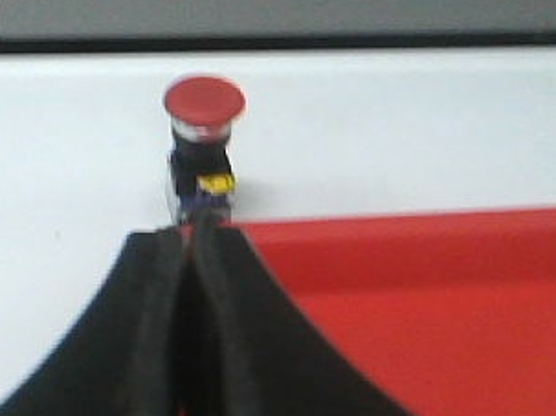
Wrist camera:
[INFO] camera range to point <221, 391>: 86mm
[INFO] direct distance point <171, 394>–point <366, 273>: 343mm
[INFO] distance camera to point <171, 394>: 90mm
